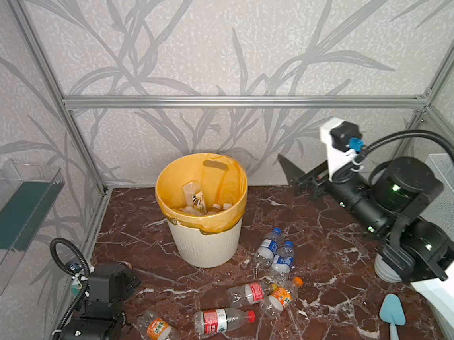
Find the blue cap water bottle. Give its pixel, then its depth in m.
(268, 248), 0.974 m
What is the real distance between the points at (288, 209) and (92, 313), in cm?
81.6
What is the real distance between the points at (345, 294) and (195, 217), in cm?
54.6
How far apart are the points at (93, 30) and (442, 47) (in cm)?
99.6
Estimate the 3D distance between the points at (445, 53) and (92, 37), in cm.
102.0
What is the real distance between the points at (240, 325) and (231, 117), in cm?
68.9
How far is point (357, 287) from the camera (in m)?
0.94
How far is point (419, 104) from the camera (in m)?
0.96
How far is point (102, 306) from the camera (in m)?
0.53
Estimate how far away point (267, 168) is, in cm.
121.2
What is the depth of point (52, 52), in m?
0.85
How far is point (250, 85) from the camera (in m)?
0.95
